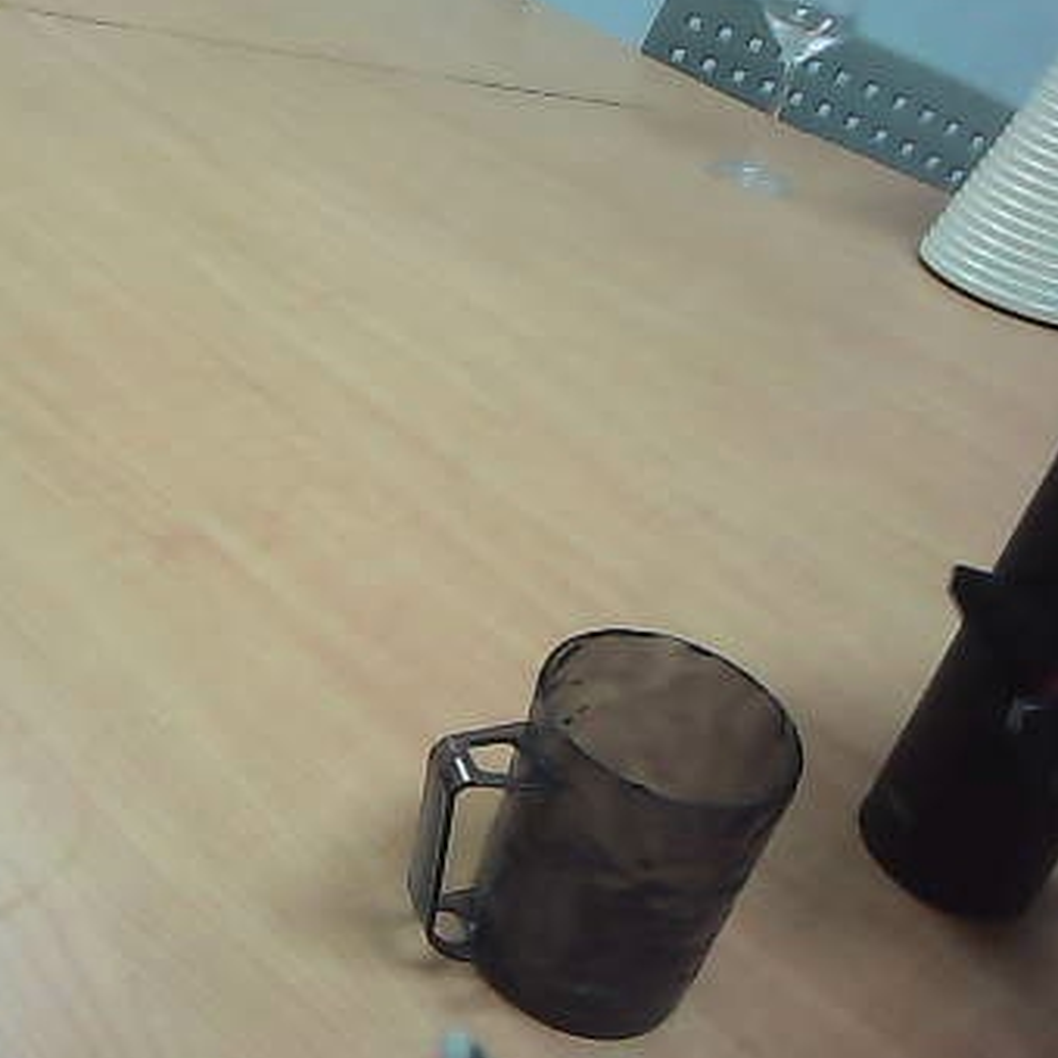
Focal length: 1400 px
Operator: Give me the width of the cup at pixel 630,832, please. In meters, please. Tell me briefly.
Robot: Just about 0.092 m.
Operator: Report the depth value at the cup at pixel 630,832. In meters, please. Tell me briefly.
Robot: The cup at pixel 630,832 sits about 0.373 m away.
